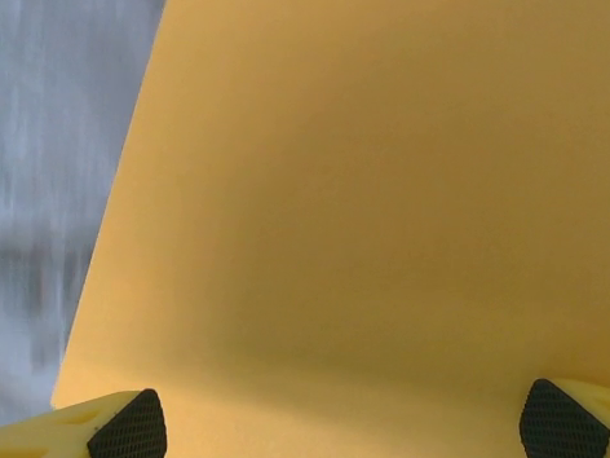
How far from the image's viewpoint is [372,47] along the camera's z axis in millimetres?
89

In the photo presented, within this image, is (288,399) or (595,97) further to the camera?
(288,399)

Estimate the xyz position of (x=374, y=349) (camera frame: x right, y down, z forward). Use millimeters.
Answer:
(13, 23, 97)

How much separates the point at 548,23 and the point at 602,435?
0.06 m

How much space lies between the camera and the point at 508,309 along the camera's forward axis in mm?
87

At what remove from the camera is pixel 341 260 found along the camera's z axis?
0.10m

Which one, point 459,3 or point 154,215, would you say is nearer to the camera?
point 459,3

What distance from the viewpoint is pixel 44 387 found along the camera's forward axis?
13.1cm

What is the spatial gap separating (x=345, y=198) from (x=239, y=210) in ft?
0.07

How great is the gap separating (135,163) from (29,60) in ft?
0.12

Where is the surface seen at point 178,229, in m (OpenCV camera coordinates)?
(-0.027, 0.000, 0.110)

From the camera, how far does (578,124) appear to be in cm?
8.0

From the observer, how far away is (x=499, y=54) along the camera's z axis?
0.08m

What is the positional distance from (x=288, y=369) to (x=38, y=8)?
0.323ft

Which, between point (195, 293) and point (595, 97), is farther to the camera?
point (195, 293)

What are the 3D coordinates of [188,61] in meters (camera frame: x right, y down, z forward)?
(-0.024, -0.034, 0.104)

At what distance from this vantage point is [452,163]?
88mm

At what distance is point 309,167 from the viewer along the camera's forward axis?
0.319 ft

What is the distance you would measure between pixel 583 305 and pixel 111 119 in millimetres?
103

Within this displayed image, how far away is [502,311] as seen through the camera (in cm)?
8.7
